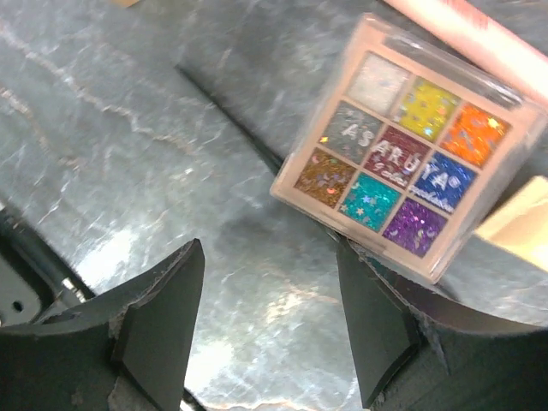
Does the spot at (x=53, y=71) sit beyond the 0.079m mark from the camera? Yes.
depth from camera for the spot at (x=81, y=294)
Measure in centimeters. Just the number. 18.9
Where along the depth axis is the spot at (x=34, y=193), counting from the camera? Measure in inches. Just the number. 7.1
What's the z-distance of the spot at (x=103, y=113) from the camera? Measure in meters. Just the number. 0.162
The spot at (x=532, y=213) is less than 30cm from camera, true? Yes.
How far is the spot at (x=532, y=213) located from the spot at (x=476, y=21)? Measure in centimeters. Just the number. 6.8
